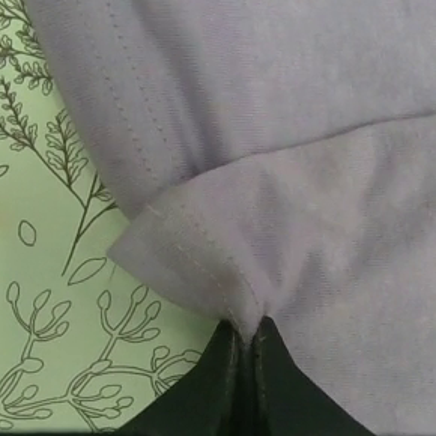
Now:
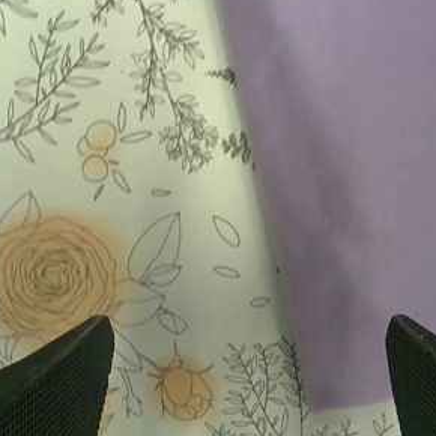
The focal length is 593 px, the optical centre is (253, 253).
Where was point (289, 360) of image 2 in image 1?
out of view
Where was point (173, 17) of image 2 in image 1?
out of view
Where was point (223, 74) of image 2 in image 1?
out of view
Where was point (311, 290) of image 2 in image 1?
out of view
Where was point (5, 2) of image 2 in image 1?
out of view
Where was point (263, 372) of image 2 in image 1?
out of view
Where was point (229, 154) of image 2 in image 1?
out of view
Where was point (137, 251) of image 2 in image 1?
out of view
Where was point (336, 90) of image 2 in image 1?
out of view
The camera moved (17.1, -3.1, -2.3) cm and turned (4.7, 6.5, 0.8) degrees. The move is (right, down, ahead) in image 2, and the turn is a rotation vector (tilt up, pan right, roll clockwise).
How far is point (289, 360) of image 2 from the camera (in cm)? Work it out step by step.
Same point in image 1: out of view, so can't triangulate
Estimated depth ≈ 20.2 cm
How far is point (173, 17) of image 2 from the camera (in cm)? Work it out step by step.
Same point in image 1: out of view, so can't triangulate
Estimated depth ≈ 18.4 cm
